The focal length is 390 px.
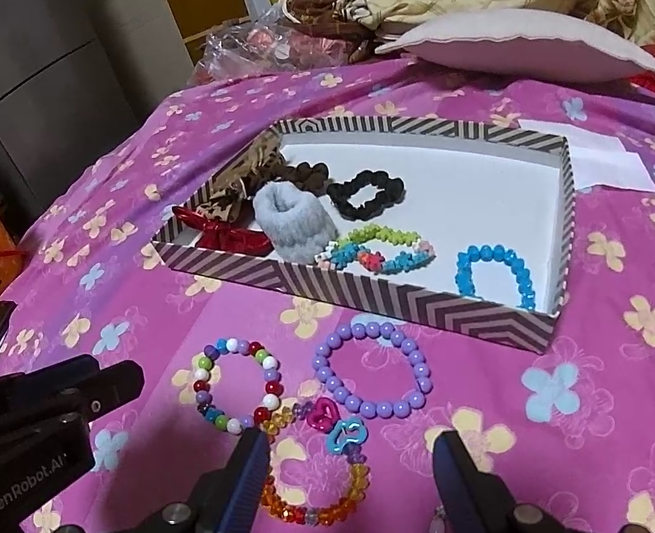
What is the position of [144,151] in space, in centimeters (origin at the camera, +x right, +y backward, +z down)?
(-35.3, -67.8, -23.7)

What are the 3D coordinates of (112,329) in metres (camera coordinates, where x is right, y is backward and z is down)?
(-0.202, -0.320, 0.051)

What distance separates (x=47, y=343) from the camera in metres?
0.34

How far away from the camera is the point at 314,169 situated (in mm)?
369

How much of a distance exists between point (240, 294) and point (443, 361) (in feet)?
0.55

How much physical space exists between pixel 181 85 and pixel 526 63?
1.56 m

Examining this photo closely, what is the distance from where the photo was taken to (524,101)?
44.4cm

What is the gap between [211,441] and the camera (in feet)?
0.70

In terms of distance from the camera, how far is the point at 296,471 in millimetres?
188

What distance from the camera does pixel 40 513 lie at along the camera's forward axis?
19.5 centimetres

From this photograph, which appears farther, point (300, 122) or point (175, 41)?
point (175, 41)

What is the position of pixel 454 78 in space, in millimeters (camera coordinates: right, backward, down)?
(192, -541, -305)

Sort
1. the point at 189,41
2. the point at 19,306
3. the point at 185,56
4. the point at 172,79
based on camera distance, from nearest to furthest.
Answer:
the point at 19,306, the point at 189,41, the point at 185,56, the point at 172,79

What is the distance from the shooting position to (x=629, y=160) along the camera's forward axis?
308 millimetres

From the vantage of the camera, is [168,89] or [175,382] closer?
[175,382]

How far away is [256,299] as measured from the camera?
0.29 meters

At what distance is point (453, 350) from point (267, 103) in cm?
59.0

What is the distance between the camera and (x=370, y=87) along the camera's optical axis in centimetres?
57.3

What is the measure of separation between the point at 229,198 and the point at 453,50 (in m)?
0.38

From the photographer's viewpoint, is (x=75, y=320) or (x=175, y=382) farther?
(x=75, y=320)

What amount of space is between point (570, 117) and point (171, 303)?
51.6 centimetres

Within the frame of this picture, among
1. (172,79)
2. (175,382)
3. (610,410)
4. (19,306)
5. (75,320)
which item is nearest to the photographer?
(610,410)

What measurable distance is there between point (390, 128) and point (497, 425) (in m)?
0.32
